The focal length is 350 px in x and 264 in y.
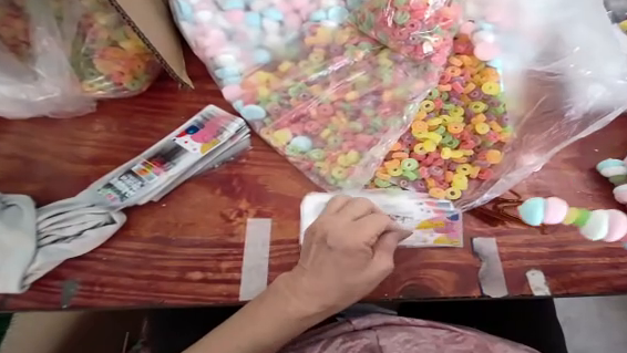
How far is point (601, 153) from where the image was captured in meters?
0.364

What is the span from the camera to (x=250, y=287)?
343mm

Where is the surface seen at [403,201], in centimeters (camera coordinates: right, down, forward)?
(9.5, 3.5, 35.6)

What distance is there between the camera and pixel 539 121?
0.303 meters

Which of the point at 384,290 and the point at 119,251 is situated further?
the point at 119,251

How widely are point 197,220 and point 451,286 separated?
27.0 centimetres

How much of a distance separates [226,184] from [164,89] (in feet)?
0.691

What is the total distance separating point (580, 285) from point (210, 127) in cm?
43.7

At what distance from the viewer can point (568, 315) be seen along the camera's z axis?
79.9 centimetres

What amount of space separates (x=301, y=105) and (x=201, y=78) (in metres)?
0.168

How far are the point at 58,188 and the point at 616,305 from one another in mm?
1176

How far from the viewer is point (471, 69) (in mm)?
367

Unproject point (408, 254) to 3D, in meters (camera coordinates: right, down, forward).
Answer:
(0.095, 0.103, 0.336)

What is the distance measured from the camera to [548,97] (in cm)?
29.2

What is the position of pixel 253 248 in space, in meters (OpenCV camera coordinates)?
(-0.057, 0.096, 0.361)

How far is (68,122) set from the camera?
1.546 ft

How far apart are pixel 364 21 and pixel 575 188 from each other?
13.20 inches

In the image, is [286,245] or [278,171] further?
[278,171]

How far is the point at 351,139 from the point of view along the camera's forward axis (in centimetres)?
37.7

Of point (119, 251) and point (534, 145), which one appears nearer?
point (534, 145)

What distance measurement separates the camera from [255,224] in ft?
1.224
